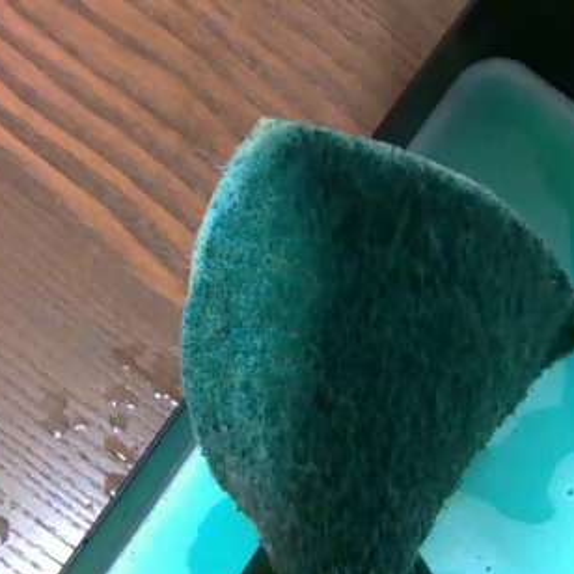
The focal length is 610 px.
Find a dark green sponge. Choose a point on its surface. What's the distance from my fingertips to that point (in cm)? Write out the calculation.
Where the fingertips would meet: at (330, 551), depth ≈ 9.5 cm
Dark green sponge: at (382, 314), depth ≈ 7.2 cm
Forward = object depth − fingertip depth = 7.2 − 9.5 = -2.3 cm
Right of the fingertips ≈ 0.6 cm
Down from the fingertips ≈ -3.6 cm
Distance = √(forward² + right² + down²) = √((-2.3)² + 0.6² + (-3.6)²) = 4.3 cm
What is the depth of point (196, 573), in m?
0.17
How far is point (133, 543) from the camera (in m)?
0.16
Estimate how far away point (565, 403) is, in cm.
18.4
